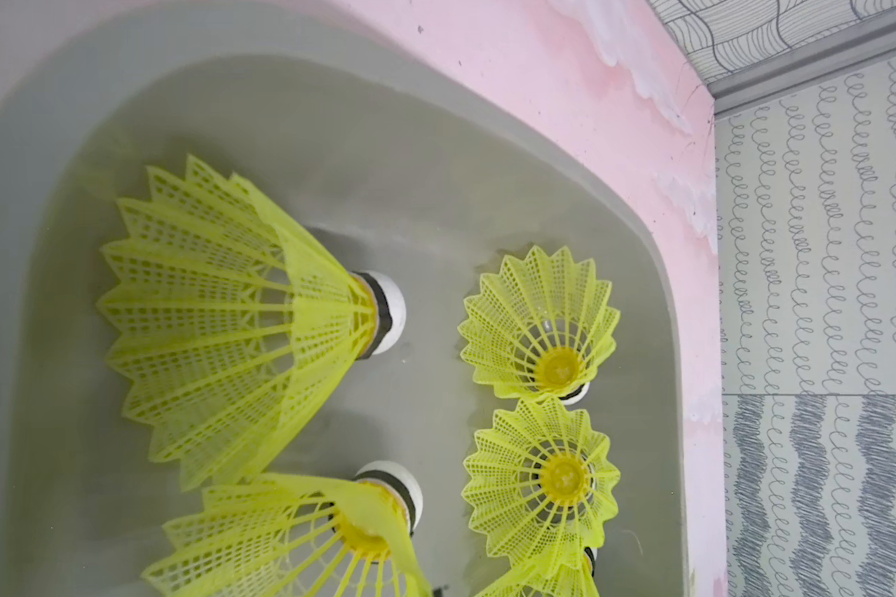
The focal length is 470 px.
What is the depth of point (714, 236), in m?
0.50
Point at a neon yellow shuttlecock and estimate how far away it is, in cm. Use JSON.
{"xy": [540, 323], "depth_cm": 20.8}
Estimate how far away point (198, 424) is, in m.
0.12
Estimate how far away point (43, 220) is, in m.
0.06
